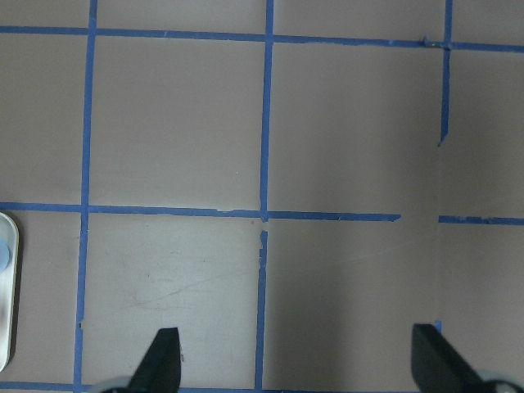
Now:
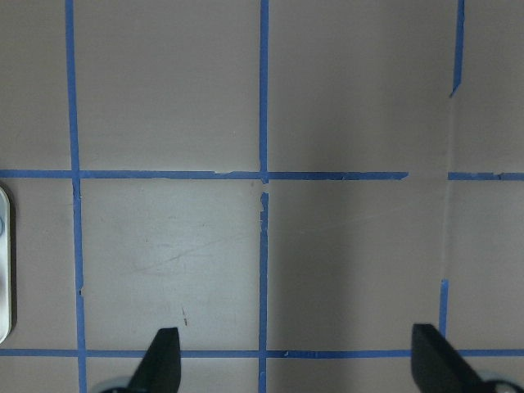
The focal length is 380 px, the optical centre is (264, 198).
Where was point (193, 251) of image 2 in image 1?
[193, 286]
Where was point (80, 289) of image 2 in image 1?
[80, 322]
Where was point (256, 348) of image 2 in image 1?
[252, 387]
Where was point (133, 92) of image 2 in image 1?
[144, 134]
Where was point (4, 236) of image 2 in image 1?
[10, 267]
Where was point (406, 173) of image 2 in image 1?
[399, 216]
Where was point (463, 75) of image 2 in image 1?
[450, 126]
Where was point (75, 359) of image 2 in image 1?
[70, 392]
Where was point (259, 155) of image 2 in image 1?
[259, 195]
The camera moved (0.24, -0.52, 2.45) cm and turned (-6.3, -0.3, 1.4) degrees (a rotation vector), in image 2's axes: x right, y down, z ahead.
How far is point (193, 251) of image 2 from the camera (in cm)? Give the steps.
Same point in image 1: (193, 286)
Lens distortion: small
With the camera's turn undone = (193, 286) rotated by (6.3, 0.3, -1.4) degrees = (198, 244)
Parallax in y = 244 - 251 = -7 px, too small to triangulate
Estimated depth ≈ 49.7 cm
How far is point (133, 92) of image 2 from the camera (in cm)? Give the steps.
Same point in image 1: (144, 134)
Lens distortion: small
With the camera's turn undone = (144, 134) rotated by (6.3, 0.3, -1.4) degrees = (141, 93)
Parallax in x = 141 - 133 = 8 px, too small to triangulate
Estimated depth ≈ 47.6 cm
